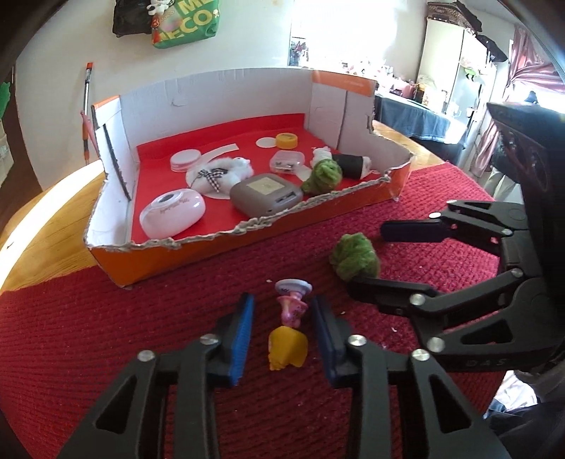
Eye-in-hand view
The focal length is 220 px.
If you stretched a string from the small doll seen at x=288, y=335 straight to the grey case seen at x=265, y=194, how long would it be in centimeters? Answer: 10.1
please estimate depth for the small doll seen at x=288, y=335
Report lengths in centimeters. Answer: 10.2
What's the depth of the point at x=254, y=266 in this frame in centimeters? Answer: 14.4
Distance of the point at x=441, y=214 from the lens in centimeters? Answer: 12.1
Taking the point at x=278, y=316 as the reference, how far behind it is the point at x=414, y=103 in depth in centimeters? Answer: 76.9
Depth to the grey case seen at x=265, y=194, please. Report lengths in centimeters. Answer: 15.7
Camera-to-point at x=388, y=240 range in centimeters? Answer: 15.9
